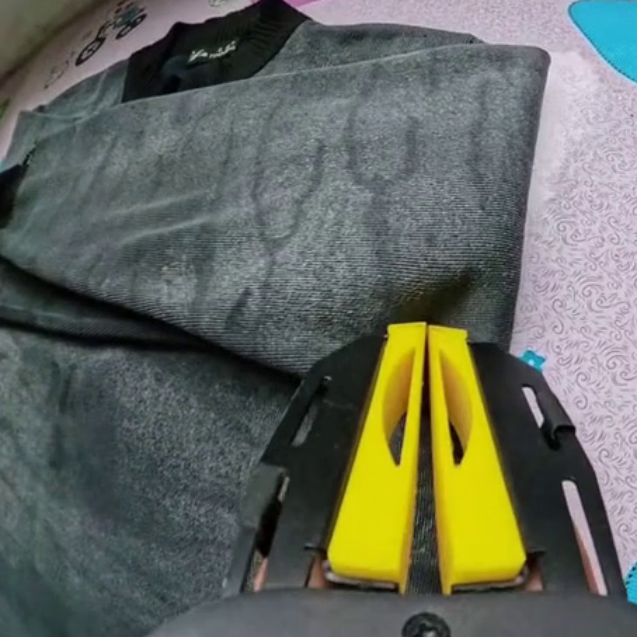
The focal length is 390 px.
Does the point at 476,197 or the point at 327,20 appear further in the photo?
the point at 327,20

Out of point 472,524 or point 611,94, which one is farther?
point 611,94

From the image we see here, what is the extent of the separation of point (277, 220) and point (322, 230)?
1.19 inches

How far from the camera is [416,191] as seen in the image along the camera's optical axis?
19.4 cm

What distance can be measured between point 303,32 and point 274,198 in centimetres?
18.0

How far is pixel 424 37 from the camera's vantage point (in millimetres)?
241

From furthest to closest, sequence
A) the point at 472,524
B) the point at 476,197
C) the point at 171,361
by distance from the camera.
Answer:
1. the point at 171,361
2. the point at 476,197
3. the point at 472,524

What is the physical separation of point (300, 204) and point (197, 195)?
82mm

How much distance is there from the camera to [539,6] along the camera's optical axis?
0.811 feet

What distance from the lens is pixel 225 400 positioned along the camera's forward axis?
22.9 centimetres

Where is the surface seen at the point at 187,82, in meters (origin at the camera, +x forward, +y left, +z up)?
(0.331, 0.134, 0.215)

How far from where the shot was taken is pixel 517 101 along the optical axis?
19.0cm

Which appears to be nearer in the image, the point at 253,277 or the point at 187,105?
the point at 253,277

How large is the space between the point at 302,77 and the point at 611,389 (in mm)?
291

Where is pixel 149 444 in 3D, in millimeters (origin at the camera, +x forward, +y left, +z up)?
(242, 112, -78)

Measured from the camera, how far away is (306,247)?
206 mm

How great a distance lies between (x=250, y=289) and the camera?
21.0cm

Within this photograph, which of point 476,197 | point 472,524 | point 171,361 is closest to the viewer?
point 472,524

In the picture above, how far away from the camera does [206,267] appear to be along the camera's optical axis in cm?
22.8

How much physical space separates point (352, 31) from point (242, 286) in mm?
226

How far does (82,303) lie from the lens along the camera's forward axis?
28.0cm

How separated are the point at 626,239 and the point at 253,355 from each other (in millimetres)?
221

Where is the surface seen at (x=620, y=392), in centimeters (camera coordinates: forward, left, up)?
(16.2, -15.5, -3.9)
